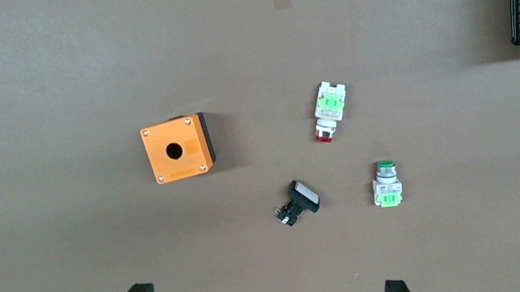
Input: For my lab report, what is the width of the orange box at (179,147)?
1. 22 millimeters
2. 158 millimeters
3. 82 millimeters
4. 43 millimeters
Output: 3
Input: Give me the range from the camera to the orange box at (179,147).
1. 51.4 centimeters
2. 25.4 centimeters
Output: 1
